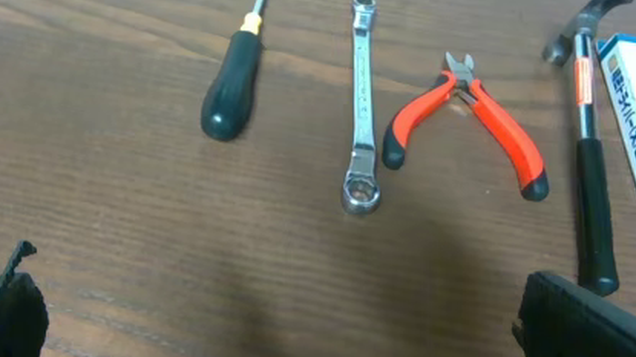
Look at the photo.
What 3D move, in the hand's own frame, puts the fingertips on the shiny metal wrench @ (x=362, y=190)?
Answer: right 1.6 inches, down 2.2 inches and forward 5.5 inches
